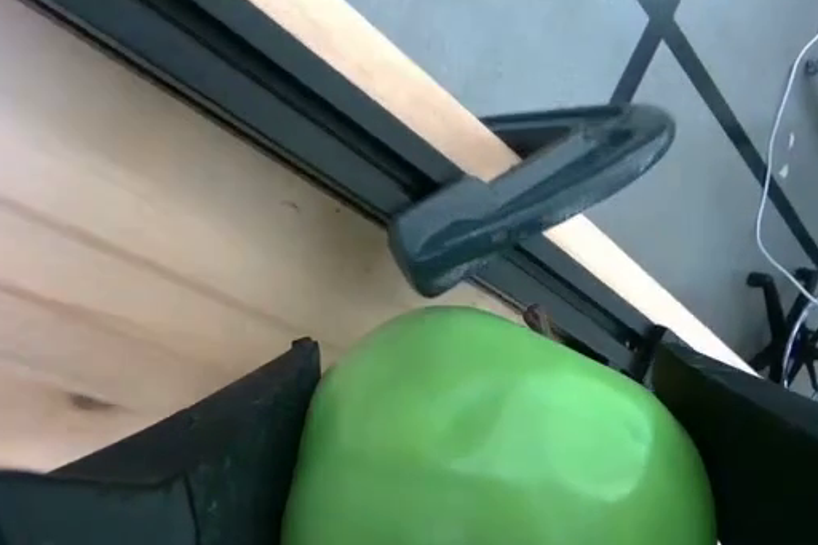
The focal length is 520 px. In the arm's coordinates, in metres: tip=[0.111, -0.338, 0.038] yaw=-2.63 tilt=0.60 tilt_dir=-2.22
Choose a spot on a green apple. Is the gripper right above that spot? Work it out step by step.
Green apple: pixel (497, 438)
Going straight down, the gripper lands at: (496, 360)
Error right in the picture ≈ -0.021 m
Error up in the picture ≈ -0.001 m
Picture right, in the arm's axes = (cos(yaw), sin(yaw)) = (cos(-2.63), sin(-2.63)) = (-0.872, -0.490)
Picture up, in the arm's axes = (-sin(yaw), cos(yaw)) = (0.490, -0.872)
Move = error right * picture right + error up * picture up = -0.021 * (-0.872, -0.490) + (-0.001) * (0.490, -0.872) = (0.018, 0.011) m
Target = tip + move = (0.111, -0.338) + (0.018, 0.011) = (0.129, -0.327) m
Distance to move = sqrt(0.018^2 + 0.011^2) = 0.021 m
Lined up (within 0.02 m)? 0.021 >= 0.02, so no
